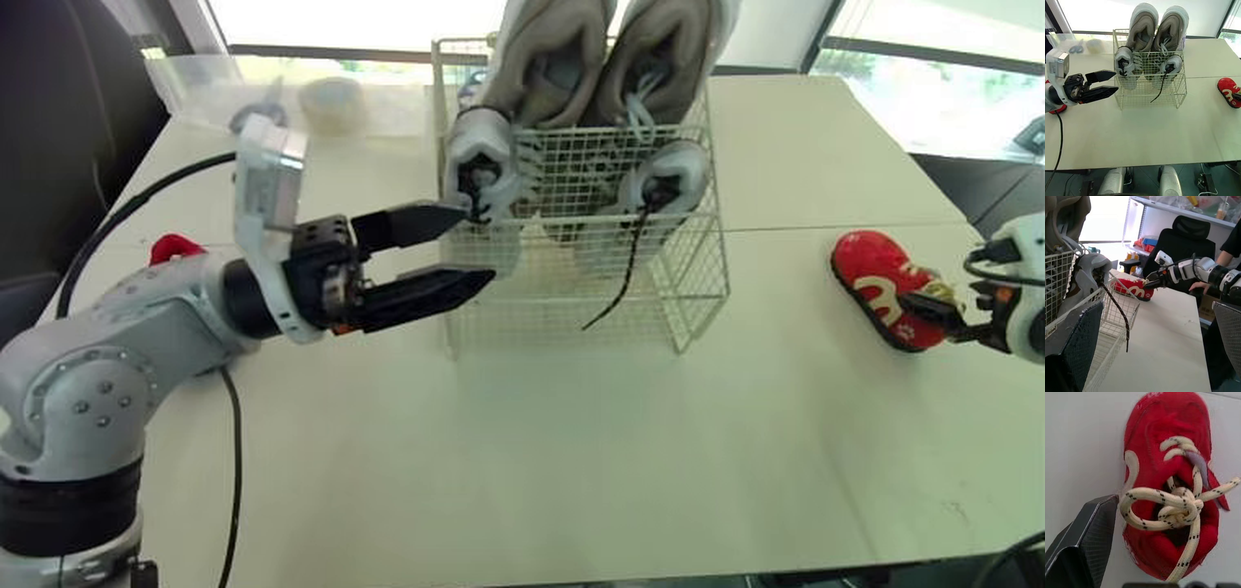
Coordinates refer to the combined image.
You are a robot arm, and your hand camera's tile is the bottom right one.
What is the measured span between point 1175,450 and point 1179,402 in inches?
2.09

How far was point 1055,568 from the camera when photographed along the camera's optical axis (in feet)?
0.19

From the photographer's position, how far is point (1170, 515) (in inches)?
3.42

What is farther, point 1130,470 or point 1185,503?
point 1130,470

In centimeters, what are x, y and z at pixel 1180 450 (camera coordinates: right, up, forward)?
(2.1, 2.2, 10.2)

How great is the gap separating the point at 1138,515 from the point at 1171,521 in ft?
0.06

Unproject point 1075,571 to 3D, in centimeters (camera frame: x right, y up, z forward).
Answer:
(-2.2, -2.7, 6.4)

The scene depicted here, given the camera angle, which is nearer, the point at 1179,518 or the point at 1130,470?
the point at 1179,518

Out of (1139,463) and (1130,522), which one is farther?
(1139,463)

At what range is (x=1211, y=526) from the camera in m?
0.10

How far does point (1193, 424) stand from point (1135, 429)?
0.04m

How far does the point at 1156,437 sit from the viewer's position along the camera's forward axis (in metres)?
0.12

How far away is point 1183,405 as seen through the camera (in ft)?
0.45

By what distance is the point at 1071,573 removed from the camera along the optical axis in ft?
0.20

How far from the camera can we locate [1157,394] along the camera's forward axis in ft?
0.46

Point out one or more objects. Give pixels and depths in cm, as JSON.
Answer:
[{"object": "small red shoe", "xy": [1166, 461], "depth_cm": 10.2}]

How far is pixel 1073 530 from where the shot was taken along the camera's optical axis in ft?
0.22
